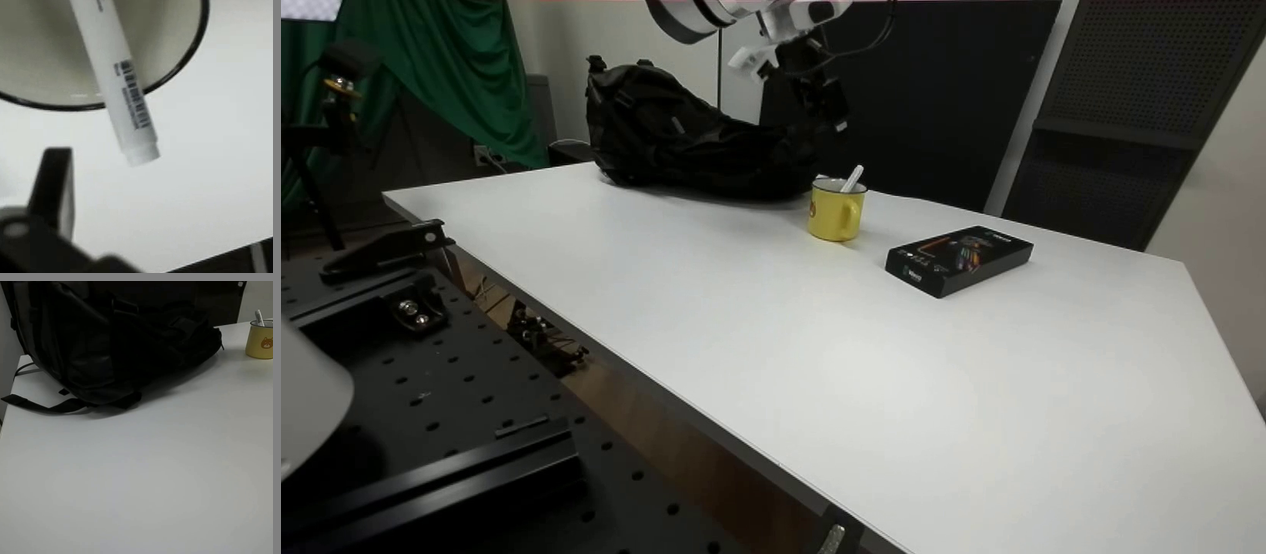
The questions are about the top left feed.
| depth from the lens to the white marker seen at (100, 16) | 0.226 m |
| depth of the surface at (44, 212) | 0.127 m |
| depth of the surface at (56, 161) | 0.149 m |
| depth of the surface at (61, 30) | 0.262 m |
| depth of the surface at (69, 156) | 0.149 m |
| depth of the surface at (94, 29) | 0.226 m |
